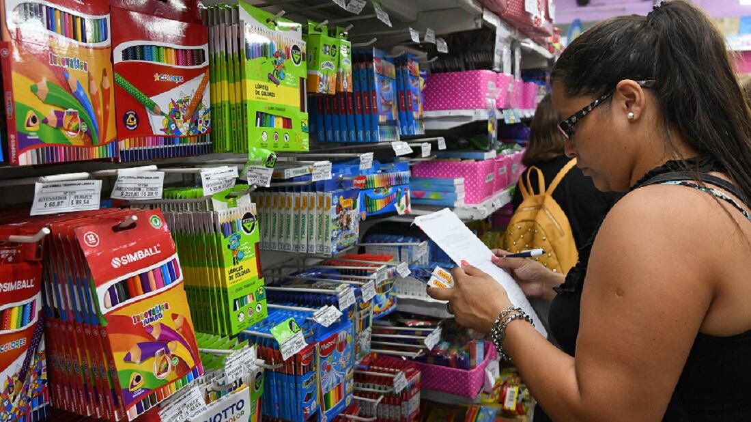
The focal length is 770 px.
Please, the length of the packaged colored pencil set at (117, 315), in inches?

9.5 in.

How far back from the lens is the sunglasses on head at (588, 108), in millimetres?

971 mm.

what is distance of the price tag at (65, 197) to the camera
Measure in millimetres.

902 mm.

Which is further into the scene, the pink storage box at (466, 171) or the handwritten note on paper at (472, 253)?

The pink storage box.

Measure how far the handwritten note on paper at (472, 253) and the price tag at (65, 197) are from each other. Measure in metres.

0.640 m.

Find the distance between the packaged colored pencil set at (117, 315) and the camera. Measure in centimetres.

87.6 cm.

